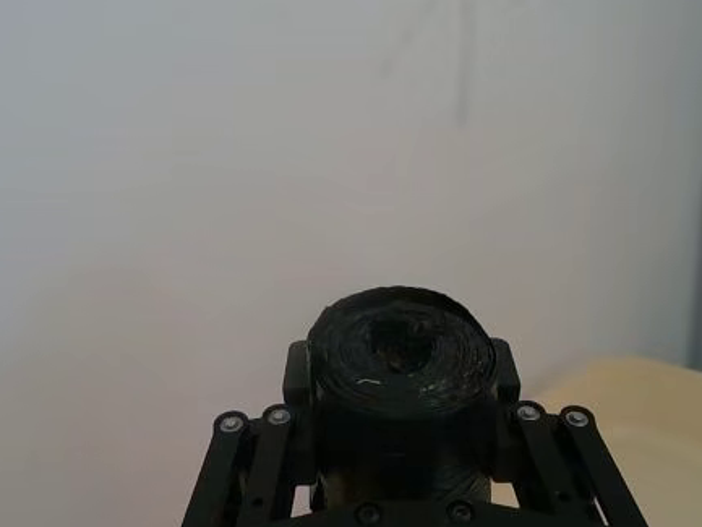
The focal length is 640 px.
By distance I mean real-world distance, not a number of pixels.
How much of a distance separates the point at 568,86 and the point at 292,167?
282 mm

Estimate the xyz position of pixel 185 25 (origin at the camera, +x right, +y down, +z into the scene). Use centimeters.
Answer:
(-8.5, -12.2, 34.1)

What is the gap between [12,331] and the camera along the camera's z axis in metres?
0.32

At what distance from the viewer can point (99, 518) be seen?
1.195 ft

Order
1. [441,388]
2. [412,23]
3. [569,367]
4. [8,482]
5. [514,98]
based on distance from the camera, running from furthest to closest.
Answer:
1. [569,367]
2. [514,98]
3. [412,23]
4. [8,482]
5. [441,388]

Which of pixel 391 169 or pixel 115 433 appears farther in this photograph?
pixel 391 169

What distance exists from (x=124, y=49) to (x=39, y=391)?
7.06 inches

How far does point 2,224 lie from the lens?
310 millimetres

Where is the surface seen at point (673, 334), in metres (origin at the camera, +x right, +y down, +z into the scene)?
(0.397, 0.088, 0.763)

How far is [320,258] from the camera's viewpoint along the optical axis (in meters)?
0.44

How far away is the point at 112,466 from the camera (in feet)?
1.20

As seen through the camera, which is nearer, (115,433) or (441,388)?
(441,388)

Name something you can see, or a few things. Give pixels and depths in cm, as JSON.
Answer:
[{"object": "garbage bag", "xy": [396, 333], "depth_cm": 16.2}]

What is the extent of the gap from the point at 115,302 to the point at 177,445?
101 millimetres

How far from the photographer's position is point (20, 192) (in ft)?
1.02

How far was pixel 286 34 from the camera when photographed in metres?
0.38

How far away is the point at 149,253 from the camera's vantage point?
1.186 ft

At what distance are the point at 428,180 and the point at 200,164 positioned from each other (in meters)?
0.18
